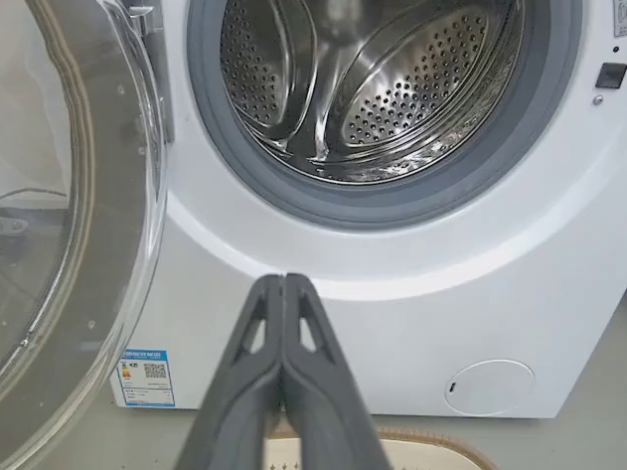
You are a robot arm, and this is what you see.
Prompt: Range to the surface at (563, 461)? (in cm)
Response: The surface at (563, 461) sits about 65 cm away.

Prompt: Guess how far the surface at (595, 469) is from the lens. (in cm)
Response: 64 cm.

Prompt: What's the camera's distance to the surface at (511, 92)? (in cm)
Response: Roughly 48 cm from the viewpoint.

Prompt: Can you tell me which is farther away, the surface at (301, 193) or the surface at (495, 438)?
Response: The surface at (495, 438) is more distant.

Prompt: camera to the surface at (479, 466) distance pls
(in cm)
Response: That's 47 cm.

